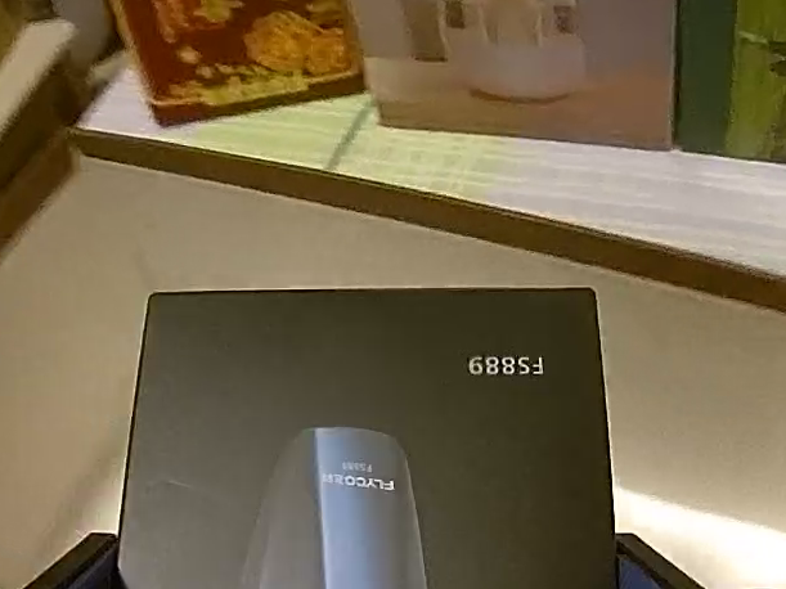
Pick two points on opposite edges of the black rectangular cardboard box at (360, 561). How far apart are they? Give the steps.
Physical size ≈ 6.7 cm
Edge pixels: (120, 561), (614, 561)
Size in the image = 614 - 120 = 494 px
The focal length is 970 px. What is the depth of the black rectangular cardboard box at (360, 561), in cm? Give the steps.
Distance from the camera = focal length × physical size / size in the image = 970 × 6.7 / 494 = 13.2 cm
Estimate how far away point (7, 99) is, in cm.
113.2
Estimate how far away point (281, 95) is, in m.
0.449
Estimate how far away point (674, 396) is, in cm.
24.9
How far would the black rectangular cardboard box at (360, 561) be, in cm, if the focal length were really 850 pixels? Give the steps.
Distance from the camera = focal length × physical size / size in the image = 850 × 6.7 / 494 = 11.5 cm
